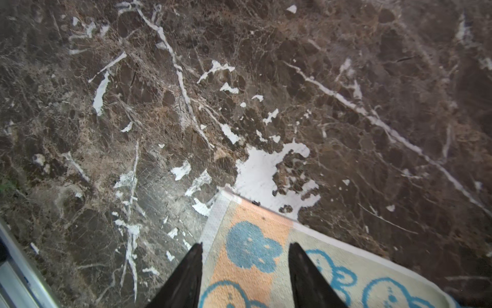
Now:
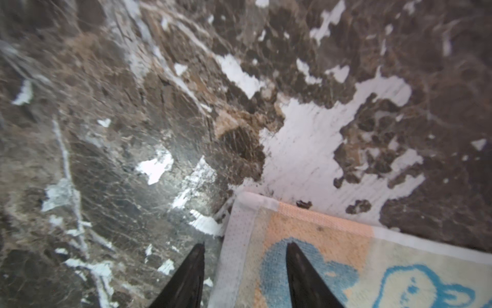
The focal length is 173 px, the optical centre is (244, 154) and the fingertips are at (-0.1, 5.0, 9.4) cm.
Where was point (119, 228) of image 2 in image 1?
[152, 203]
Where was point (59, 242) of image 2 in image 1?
[115, 208]
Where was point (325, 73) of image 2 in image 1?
[269, 137]
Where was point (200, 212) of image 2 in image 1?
[199, 200]
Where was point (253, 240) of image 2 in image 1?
[225, 219]
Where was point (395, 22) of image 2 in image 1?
[300, 120]
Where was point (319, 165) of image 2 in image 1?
[265, 182]
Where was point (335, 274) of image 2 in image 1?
[269, 246]
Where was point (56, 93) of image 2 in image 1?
[143, 129]
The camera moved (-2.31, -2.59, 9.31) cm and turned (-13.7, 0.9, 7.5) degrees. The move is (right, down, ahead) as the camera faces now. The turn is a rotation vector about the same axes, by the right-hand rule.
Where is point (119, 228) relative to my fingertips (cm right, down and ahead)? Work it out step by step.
In image 1: (152, 203)
Lens distortion: small
Without the rotation = (152, 203) rotated by (13.7, -0.9, -7.5) degrees = (157, 172)
Parallax in y = 172 - 228 = -56 px
Pixels from centre = 172 - 154 = 18 px
Depth = (focal length · move down - pixels from centre · move ahead) / parallax = (173 · (-2.59) - 18 · 9.31) / (-56) = (-448.07 - 167.58) / (-56) = -615.65 / (-56) = 11.0 cm
Right of the camera ≈ -8.0 cm
Down from the camera ≈ 4.4 cm
From the fingertips = (right, down, depth) - fingertips = (-8.0, 4.4, 11.0) - (-0.1, 5.0, 9.4) = (-7.9, -0.6, 1.6) cm
Between the fingers? no
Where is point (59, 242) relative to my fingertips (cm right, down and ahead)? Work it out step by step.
In image 1: (115, 208)
Lens distortion: small
Without the rotation = (115, 208) rotated by (13.7, -0.9, -7.5) degrees = (123, 181)
Parallax in x = 123 - 59 = 64 px
Pixels from centre = 123 - 244 = -121 px
Depth = (focal length · move right - pixels from centre · move ahead) / parallax = (173 · (-2.31) - (-121) · 9.31) / 64 = (-399.63 - (-1126.51)) / 64 = 726.88 / 64 = 11.4 cm
Right of the camera ≈ -12.3 cm
Down from the camera ≈ 5.5 cm
From the fingertips = (right, down, depth) - fingertips = (-12.3, 5.5, 11.4) - (-0.1, 5.0, 9.4) = (-12.2, 0.5, 2.0) cm
Between the fingers? no
